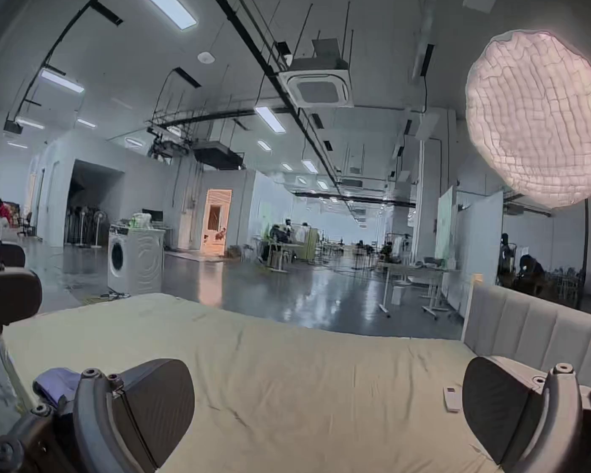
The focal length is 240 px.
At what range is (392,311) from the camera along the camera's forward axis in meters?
3.280

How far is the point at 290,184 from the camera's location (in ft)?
27.044

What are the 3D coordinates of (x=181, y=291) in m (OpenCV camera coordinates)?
(-1.734, 0.796, 3.337)

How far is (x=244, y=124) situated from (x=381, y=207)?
535.6 cm

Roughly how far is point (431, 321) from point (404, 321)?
434mm

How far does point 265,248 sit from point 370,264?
3168 mm

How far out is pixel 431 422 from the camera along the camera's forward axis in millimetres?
450

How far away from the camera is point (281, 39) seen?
4108 mm

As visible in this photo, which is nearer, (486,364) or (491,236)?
(486,364)

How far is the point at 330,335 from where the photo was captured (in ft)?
3.723

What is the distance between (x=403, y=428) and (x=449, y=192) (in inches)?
166.41

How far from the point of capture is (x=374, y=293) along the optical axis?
445.6 cm

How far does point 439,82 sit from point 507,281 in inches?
186.64

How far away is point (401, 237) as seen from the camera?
266.52 inches

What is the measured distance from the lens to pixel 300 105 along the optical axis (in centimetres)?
383.1

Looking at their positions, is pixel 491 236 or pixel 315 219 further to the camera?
pixel 315 219

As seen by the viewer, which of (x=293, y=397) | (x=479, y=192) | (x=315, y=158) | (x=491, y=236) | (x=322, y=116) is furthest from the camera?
(x=315, y=158)

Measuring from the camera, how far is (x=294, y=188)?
818.1cm

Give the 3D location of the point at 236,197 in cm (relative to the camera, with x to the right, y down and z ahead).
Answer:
(-191.5, -126.7, 761.0)

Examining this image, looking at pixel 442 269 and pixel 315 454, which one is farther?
pixel 442 269

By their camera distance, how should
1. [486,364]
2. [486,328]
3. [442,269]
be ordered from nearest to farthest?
[486,364] < [486,328] < [442,269]

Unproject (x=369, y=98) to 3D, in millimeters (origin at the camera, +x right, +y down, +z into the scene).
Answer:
(1953, -3899, 5807)

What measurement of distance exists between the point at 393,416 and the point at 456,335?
2.397 metres
